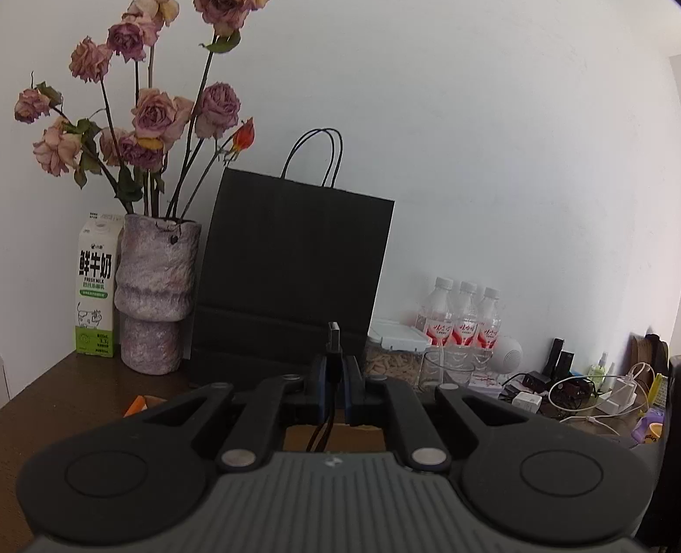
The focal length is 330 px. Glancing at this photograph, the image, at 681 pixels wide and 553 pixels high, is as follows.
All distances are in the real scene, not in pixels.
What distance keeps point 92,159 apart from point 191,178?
0.598ft

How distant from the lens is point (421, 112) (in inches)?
22.03

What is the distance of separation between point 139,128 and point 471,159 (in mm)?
581

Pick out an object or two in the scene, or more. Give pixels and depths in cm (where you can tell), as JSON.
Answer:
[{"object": "USB plug", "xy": [333, 335]}, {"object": "milk carton", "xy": [95, 292], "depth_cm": 40.4}]

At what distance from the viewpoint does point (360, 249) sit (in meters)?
0.456

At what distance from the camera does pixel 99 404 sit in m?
0.308

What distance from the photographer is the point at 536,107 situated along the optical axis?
0.610 metres

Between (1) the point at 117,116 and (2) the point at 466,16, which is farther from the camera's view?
(2) the point at 466,16

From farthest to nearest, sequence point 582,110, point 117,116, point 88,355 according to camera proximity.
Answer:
point 582,110 → point 117,116 → point 88,355

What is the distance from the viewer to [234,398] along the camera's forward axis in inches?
3.47

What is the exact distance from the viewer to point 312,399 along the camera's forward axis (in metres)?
0.094

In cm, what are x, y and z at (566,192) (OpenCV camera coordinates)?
(56.8, -21.2, 65.5)

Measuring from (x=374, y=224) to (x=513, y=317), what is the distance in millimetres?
436

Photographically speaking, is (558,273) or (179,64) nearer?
(179,64)

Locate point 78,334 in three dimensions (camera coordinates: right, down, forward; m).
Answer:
(-0.424, 0.093, 0.396)

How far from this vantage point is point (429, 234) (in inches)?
23.37

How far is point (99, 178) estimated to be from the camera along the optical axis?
0.459 meters

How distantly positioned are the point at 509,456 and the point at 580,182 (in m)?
0.902
